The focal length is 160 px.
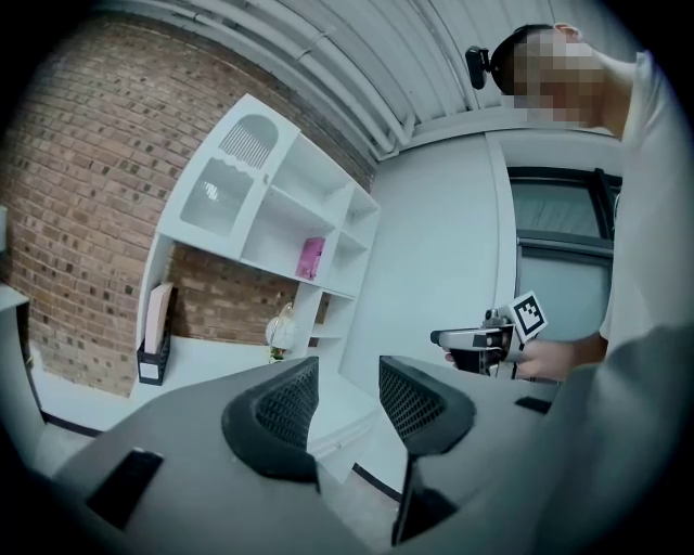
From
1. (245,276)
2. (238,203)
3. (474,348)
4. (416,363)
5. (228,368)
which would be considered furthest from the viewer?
(245,276)

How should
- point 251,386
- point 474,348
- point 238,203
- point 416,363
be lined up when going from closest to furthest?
point 251,386 → point 416,363 → point 474,348 → point 238,203

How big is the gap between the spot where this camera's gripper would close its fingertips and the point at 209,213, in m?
0.64

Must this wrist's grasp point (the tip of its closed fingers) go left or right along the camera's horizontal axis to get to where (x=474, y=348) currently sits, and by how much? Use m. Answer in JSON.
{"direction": "right", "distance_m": 0.186}

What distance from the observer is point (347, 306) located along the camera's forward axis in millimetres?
1050

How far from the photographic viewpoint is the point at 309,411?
0.09 m

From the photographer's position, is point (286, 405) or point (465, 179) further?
point (465, 179)

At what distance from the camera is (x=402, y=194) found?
125.2 cm

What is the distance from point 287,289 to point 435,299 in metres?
0.91

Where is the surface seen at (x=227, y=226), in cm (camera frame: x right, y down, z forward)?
(-43.3, -17.8, 49.2)

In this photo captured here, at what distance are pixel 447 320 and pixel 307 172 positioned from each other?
1.19m

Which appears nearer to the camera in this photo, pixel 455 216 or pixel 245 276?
pixel 245 276

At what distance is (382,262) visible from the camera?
3.879ft

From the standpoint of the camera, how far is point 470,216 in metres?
0.87

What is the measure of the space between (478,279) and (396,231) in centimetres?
65.7

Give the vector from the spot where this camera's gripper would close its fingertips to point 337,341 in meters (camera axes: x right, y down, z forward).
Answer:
(-0.080, 0.374, 0.904)

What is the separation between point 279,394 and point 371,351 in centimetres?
106.2

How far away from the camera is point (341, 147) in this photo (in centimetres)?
120.3

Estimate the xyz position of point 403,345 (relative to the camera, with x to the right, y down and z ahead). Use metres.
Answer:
(0.329, 0.415, 0.911)

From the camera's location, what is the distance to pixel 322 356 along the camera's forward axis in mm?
1058

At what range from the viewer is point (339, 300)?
110.2cm

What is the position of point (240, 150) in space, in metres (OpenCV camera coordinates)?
(-0.412, -0.478, 0.462)

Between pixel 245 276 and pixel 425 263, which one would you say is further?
pixel 425 263

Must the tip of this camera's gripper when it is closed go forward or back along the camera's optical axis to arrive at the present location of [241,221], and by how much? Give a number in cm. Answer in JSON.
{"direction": "forward", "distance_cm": 40.3}

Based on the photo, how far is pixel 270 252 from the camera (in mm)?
848

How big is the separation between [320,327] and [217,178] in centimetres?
94.1

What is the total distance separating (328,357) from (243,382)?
1082mm
